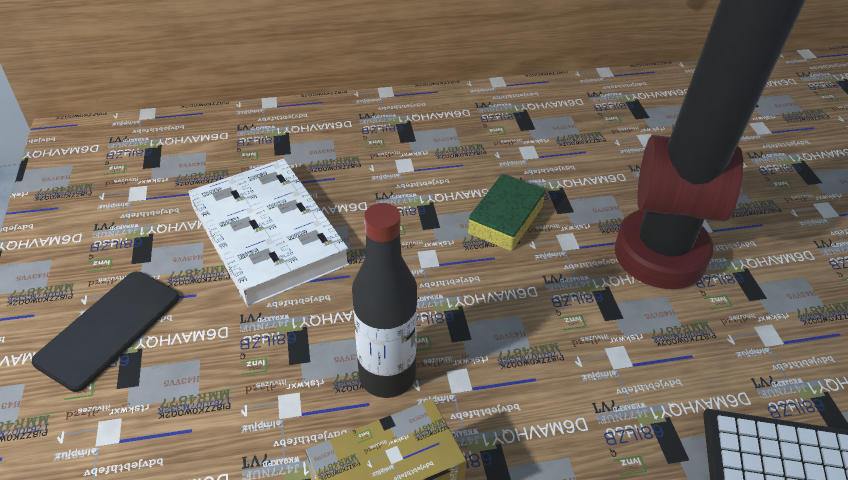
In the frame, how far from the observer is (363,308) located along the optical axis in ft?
2.207

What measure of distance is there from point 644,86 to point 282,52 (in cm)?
55.5

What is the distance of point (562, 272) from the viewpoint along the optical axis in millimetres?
892

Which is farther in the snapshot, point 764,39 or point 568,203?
point 568,203

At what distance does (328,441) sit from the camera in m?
0.646

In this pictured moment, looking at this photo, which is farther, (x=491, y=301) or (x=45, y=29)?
(x=45, y=29)

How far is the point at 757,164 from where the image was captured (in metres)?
1.039

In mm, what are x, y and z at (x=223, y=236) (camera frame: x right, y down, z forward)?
(-236, -4, 883)

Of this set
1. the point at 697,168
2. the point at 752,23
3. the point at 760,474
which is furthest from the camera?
the point at 697,168

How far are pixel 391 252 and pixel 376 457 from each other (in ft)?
0.573

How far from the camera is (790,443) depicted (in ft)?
2.362

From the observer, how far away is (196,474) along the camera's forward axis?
70.5cm

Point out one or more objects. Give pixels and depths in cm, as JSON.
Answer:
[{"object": "book", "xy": [268, 231], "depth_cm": 89.0}, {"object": "sponge", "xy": [506, 211], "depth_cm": 91.9}]

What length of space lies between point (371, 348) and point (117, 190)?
0.472m

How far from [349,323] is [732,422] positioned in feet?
1.336

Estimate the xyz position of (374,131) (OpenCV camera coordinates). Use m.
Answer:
(-0.071, -0.156, 1.075)

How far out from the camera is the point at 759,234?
0.943m

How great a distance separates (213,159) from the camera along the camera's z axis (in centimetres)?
102.6
